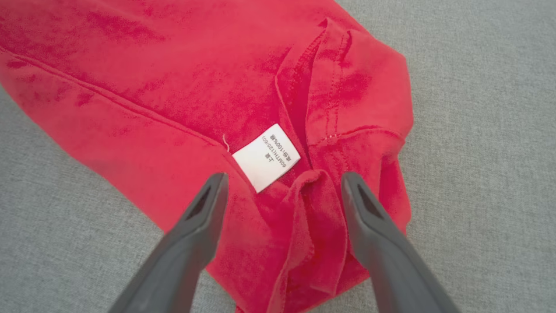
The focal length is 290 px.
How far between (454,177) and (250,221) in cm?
12.2

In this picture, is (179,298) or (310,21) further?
(310,21)

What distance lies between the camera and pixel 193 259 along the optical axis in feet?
0.250

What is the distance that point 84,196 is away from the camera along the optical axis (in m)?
0.172

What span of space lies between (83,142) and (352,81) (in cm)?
16.6

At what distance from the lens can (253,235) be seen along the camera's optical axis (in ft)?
0.463

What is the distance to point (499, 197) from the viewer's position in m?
0.159

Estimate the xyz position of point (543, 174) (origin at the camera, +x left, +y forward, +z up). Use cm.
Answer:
(-16.3, 16.4, -1.1)

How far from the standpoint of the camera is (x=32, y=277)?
15.8 centimetres

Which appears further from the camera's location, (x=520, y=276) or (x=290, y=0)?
(x=290, y=0)

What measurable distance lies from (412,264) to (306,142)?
9.4cm

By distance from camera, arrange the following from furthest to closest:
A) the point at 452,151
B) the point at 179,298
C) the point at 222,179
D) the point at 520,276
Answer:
1. the point at 452,151
2. the point at 520,276
3. the point at 222,179
4. the point at 179,298

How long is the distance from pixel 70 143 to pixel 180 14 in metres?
0.112

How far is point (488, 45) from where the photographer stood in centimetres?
21.4

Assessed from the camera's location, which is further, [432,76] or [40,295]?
[432,76]

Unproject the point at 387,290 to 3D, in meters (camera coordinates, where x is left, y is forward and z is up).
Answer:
(-0.026, 0.068, -0.032)

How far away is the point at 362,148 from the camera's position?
141mm

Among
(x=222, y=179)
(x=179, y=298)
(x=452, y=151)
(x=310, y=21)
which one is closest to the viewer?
(x=179, y=298)

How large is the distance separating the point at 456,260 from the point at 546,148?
0.101 metres

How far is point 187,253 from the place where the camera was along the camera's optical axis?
0.244 ft

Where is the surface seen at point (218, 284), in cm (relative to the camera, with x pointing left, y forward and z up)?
(3.1, 15.0, -6.6)

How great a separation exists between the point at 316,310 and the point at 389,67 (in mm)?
144

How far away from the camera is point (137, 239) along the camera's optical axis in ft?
0.528
